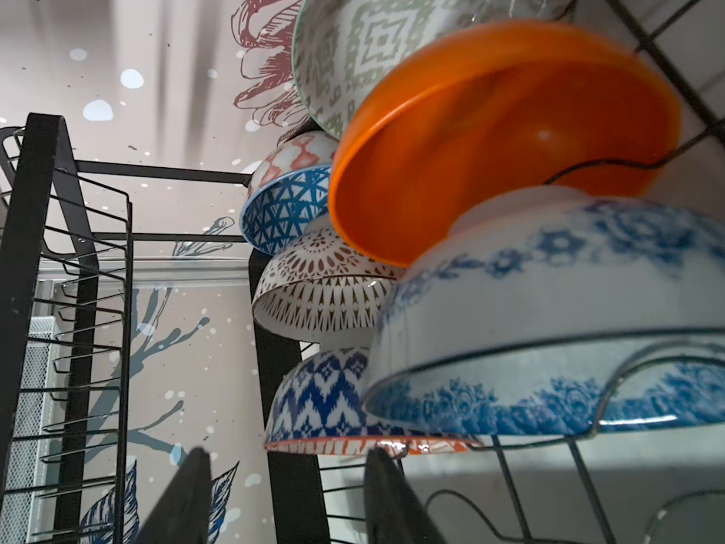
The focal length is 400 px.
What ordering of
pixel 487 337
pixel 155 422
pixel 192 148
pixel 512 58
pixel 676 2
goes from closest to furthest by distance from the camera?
pixel 487 337 < pixel 512 58 < pixel 676 2 < pixel 192 148 < pixel 155 422

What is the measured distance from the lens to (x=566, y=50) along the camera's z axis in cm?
11.3

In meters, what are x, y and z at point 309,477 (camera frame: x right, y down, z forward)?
(-0.054, 0.180, 0.387)

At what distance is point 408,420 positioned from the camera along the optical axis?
6.70 inches

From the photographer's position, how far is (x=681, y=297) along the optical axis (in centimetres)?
8.4

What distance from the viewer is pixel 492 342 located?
3.50 inches

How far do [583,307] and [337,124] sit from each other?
163mm

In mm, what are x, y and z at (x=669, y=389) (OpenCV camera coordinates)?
(102, 36, 162)

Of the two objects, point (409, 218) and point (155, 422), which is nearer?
point (409, 218)

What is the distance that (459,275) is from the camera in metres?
0.103

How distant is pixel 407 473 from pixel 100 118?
1.454 ft

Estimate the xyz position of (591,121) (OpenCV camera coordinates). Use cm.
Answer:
(7.7, -4.9, 15.2)

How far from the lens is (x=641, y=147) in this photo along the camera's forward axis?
0.151 metres

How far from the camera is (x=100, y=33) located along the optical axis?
311 mm

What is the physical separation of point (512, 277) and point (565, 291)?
0.034ft

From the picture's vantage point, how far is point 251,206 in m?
0.251

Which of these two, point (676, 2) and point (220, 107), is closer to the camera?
point (676, 2)

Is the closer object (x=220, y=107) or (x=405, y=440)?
(x=405, y=440)

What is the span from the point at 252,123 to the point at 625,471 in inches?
16.96

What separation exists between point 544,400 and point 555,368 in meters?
0.013

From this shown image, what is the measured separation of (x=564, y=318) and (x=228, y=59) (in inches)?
15.51

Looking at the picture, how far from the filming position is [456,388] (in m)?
0.181

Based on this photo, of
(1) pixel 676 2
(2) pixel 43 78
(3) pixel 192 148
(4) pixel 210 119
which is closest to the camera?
(1) pixel 676 2
